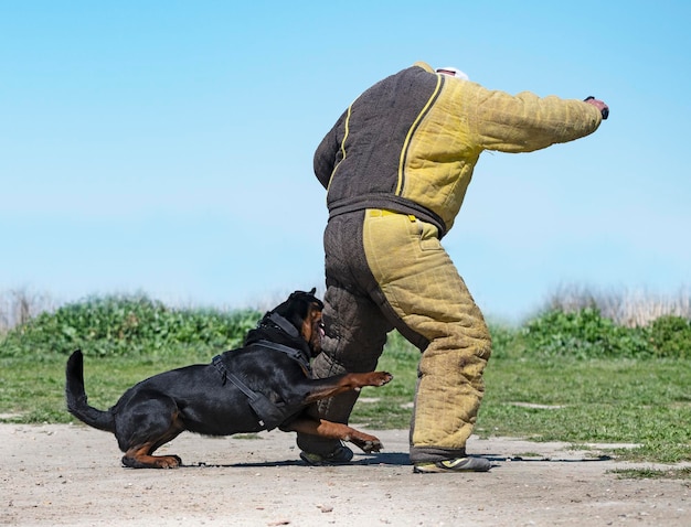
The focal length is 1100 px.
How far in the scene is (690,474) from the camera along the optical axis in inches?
241

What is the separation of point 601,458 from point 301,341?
7.14 ft

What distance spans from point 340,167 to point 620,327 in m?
16.1

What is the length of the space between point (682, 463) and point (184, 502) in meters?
3.25

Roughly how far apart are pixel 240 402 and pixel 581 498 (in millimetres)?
2173

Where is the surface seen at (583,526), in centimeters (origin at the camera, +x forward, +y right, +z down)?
(455, 98, 109)

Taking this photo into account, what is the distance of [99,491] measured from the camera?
18.8ft

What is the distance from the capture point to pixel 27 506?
5.39 metres

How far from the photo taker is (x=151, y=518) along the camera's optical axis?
4.95m

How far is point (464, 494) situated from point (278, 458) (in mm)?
2469

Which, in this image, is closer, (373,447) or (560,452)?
(373,447)

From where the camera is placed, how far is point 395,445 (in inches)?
332

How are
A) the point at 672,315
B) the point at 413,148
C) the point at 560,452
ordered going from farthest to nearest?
the point at 672,315
the point at 560,452
the point at 413,148

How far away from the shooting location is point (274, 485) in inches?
225

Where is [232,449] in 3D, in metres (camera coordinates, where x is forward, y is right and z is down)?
(8.13, -0.84, 1.37)

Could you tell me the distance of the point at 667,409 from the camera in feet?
36.8

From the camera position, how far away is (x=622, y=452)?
7.42 metres

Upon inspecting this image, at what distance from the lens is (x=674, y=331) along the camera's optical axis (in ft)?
67.8

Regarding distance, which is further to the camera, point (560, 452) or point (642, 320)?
point (642, 320)

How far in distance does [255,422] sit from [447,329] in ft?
4.37

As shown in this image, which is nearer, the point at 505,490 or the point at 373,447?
the point at 505,490

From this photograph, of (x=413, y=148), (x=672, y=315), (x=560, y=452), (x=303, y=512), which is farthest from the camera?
(x=672, y=315)

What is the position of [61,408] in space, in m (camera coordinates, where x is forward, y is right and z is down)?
(11.29, -2.91, 1.49)
